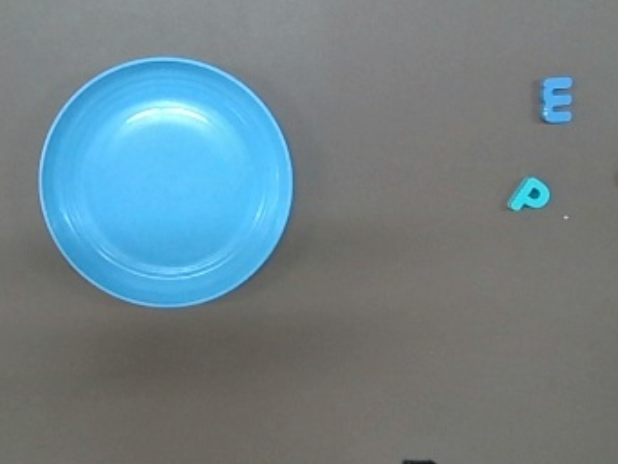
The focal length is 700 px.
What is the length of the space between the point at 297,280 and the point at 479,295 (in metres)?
0.160

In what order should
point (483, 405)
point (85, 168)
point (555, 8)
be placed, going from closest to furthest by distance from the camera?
point (85, 168)
point (555, 8)
point (483, 405)

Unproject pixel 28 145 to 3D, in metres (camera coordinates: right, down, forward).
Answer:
(-0.225, -0.069, 0.539)

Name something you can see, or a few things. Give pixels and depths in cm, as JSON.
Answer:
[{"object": "blue plate", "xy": [167, 183], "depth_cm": 55.8}]

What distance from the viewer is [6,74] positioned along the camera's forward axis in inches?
20.69

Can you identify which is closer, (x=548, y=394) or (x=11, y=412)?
(x=11, y=412)

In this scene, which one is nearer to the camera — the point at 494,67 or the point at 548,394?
the point at 494,67

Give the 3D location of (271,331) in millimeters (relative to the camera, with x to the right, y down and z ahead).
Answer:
(-33, 85, 602)

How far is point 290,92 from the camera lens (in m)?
0.562

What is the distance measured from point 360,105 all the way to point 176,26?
161mm

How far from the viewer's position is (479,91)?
0.586 meters

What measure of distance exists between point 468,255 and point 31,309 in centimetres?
37.2

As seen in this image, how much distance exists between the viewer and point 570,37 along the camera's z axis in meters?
0.588

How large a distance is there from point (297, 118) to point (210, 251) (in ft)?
0.427

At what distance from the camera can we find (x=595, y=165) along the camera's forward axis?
2.016 feet

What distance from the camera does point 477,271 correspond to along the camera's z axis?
2.030ft

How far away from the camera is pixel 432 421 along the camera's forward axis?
64.2 centimetres

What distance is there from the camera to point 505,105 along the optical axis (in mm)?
592
